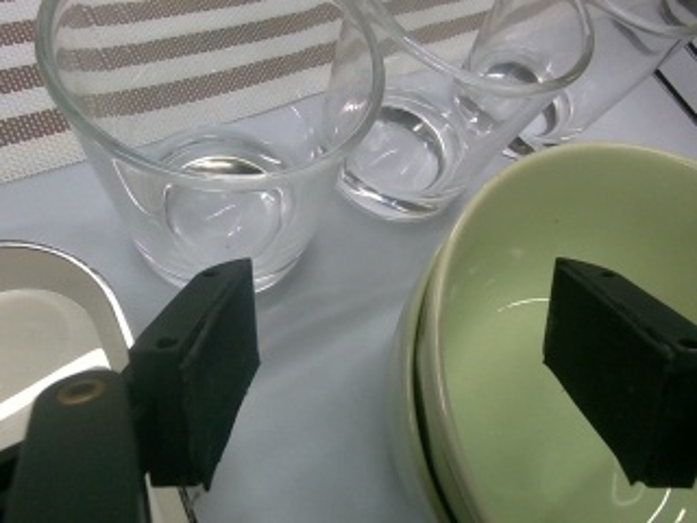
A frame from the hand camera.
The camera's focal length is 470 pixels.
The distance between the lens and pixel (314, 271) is 18.2 cm.
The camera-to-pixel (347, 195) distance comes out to 19.5 cm.
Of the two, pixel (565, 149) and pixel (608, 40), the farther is pixel (608, 40).
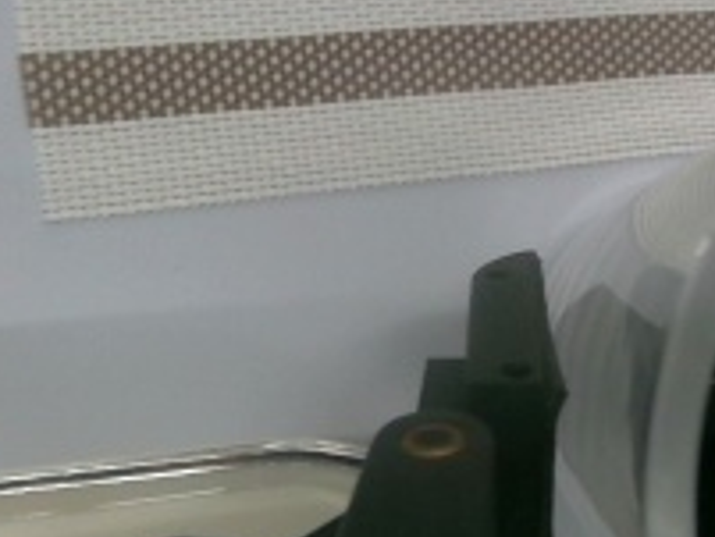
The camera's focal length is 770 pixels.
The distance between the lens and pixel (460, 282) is 13.0 cm.
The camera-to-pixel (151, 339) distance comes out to 12.9 cm.
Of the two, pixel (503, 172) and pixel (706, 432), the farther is pixel (503, 172).
